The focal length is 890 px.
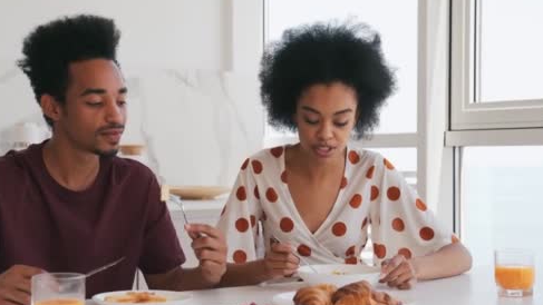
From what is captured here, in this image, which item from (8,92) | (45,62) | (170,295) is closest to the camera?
(170,295)

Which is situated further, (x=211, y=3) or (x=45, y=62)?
(x=211, y=3)

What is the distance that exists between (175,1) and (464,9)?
154 centimetres

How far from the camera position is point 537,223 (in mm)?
3023

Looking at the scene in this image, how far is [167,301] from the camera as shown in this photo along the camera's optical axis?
168cm

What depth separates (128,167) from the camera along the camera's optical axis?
7.11 ft

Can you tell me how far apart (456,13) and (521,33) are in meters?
0.31

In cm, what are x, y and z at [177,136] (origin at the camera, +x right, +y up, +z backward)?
(-44, 8, -416)

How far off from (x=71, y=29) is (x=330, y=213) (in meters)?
0.79

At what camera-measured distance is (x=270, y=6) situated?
179 inches

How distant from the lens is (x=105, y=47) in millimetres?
2144

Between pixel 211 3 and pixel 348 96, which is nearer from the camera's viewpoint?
pixel 348 96

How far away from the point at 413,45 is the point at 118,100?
1.72m

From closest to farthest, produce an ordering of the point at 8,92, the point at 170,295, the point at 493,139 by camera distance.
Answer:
1. the point at 170,295
2. the point at 493,139
3. the point at 8,92

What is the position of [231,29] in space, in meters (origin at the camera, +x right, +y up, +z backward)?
(-0.20, 0.61, -4.37)

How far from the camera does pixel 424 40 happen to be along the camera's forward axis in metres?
3.30

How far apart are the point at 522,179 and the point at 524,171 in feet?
0.10

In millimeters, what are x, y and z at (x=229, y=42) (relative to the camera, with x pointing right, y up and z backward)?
(-209, 541, -4373)

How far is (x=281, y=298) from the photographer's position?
1700 mm

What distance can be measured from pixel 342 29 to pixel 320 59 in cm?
17

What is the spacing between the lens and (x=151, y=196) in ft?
7.05

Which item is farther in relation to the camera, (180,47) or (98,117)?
(180,47)

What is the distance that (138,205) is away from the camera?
2.13 metres
